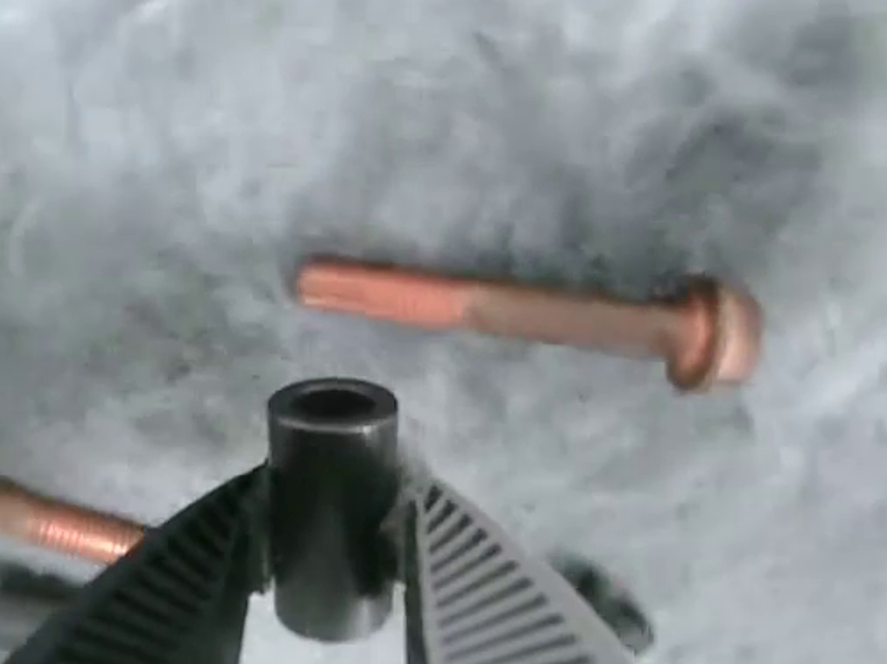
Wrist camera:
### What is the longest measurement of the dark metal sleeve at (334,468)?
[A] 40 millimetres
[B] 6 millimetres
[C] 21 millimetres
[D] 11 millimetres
A

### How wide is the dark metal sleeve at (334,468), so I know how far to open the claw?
18 millimetres

